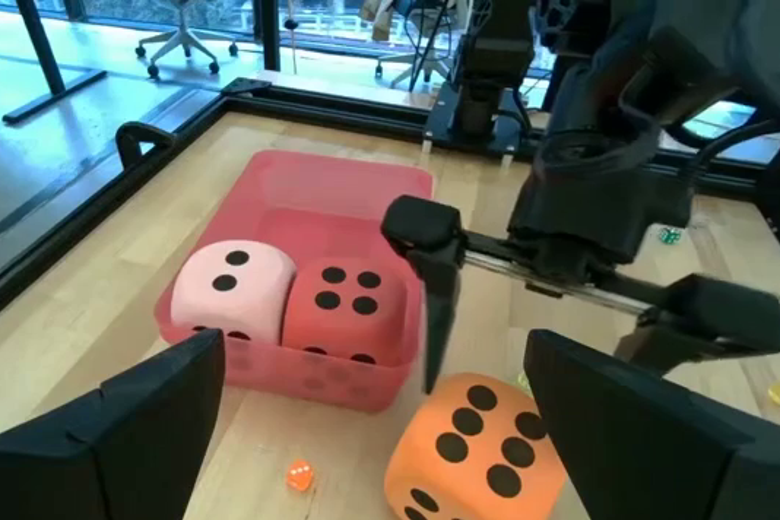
The pink die at pixel (237, 275) would vanish from the frame earliest under a pan in which direction, right or left?
right
As the wrist camera sees it, which direction, left or right, takes the gripper away from contact with the pink die at pixel (237, 275)?
right
